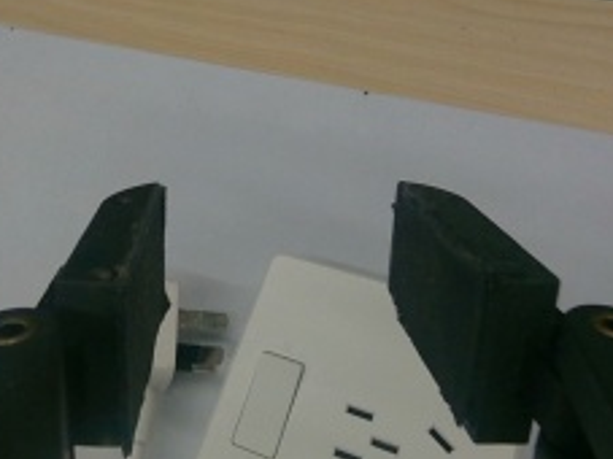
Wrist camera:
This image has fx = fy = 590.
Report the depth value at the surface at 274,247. Approximately 23 centimetres
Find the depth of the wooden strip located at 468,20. Approximately 30 centimetres
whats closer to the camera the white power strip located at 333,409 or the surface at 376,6 The white power strip located at 333,409
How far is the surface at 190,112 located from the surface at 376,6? Approximately 12 centimetres
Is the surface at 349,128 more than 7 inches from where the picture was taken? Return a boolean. True
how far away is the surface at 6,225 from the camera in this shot Approximately 25 centimetres
